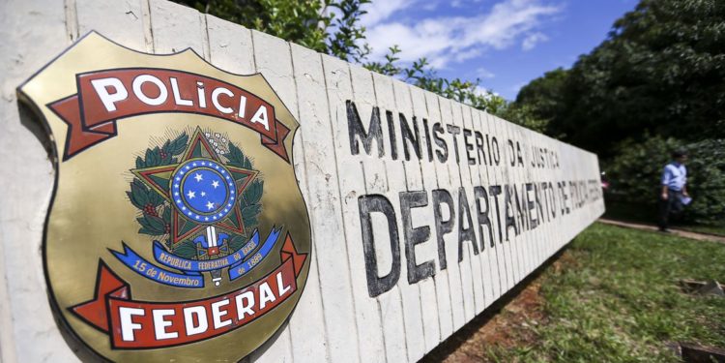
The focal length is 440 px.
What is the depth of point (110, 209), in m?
1.084
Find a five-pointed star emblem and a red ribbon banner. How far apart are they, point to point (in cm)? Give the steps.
Five-pointed star emblem: at (183, 217), depth ≈ 120.3 cm
Red ribbon banner: at (157, 99), depth ≈ 119.4 cm
Gap in the image plane ≈ 33.1 cm
Depth gap = 120.3 − 119.4 = 0.9 cm
Total distance = √(gap in the image plane² + depth gap²) = √(33.1² + 0.9²) = 33.1 cm
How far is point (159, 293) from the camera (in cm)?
113.4
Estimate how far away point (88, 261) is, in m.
1.039
